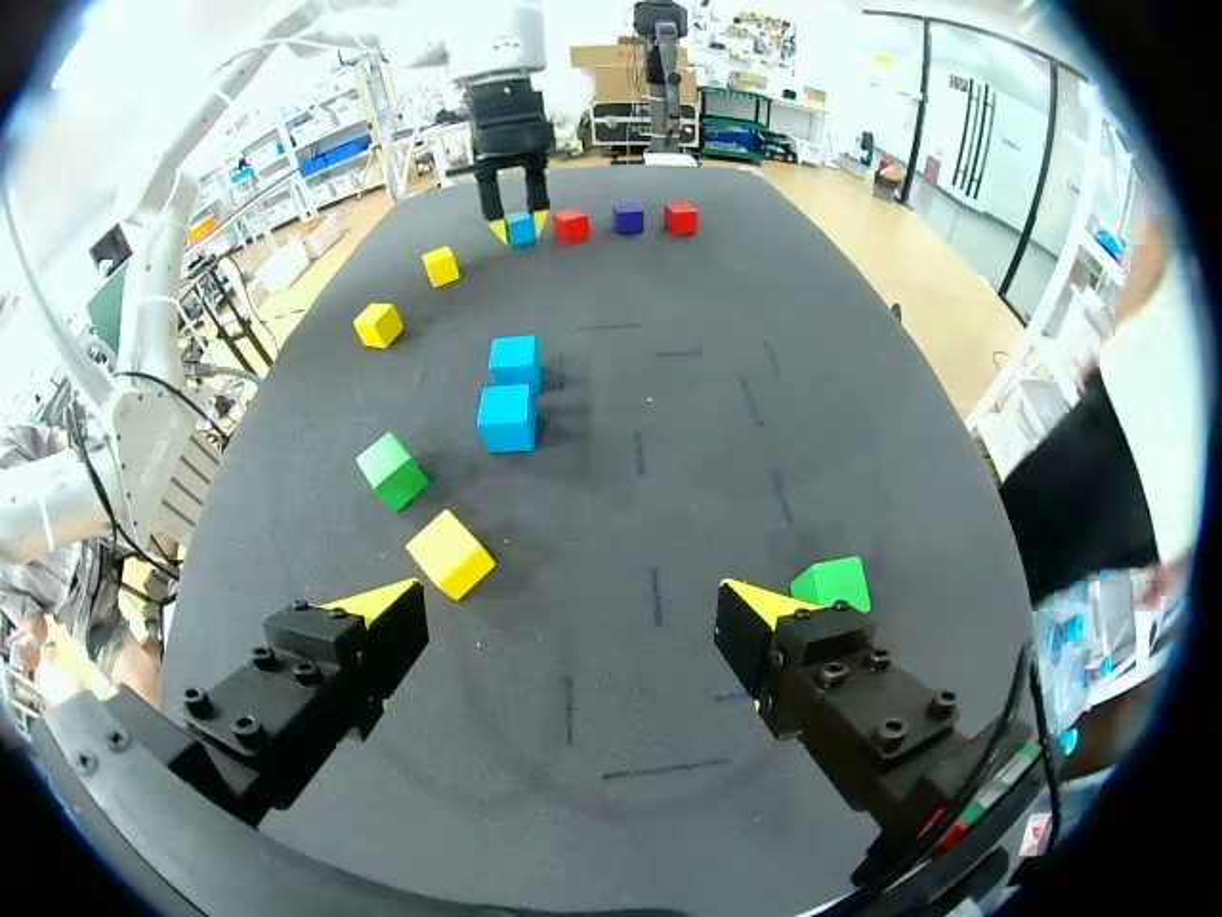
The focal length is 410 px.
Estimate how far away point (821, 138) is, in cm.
284.4
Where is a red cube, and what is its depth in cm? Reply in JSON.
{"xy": [680, 214], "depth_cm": 39.4}
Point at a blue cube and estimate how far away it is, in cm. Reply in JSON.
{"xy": [506, 405], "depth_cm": 23.5}
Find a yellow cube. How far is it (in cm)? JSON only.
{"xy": [447, 553], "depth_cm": 18.3}
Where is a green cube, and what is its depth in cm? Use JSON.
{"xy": [392, 472], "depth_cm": 21.3}
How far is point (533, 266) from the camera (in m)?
0.39
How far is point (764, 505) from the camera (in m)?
0.22
